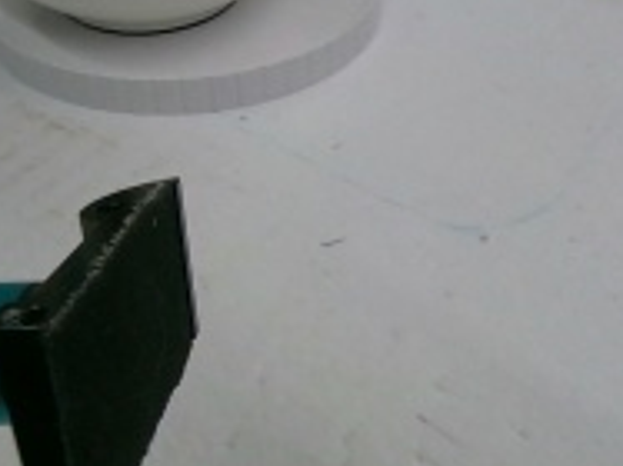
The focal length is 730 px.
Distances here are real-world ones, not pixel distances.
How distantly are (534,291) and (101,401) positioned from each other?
0.156 metres

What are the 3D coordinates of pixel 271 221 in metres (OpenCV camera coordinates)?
(-0.012, -0.004, 0.234)

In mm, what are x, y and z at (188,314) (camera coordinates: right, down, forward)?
(-19, 13, 116)

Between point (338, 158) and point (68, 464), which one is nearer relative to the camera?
point (68, 464)

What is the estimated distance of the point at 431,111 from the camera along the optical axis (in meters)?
0.275

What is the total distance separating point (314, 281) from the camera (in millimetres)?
216

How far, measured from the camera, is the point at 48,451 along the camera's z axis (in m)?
0.077

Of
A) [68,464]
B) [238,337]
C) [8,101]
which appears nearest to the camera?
[68,464]

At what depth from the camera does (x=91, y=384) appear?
8.1 cm

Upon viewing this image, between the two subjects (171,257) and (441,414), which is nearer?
(171,257)

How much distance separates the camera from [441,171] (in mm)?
250

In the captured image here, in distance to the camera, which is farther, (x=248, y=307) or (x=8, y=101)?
(x=8, y=101)

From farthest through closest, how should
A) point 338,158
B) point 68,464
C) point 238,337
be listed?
point 338,158
point 238,337
point 68,464

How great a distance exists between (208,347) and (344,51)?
0.147 meters

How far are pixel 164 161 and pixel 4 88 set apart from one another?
0.079 metres

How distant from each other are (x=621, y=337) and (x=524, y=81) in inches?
5.08

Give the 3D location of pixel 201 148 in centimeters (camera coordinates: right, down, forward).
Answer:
(-3.8, -3.0, 26.1)

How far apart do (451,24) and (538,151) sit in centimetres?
9.1

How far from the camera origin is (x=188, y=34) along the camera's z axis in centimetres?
28.9

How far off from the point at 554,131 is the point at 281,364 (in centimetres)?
14.1

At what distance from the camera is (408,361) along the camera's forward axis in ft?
0.638

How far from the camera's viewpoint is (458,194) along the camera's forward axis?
0.241 meters

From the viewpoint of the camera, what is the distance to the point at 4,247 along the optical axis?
0.751ft
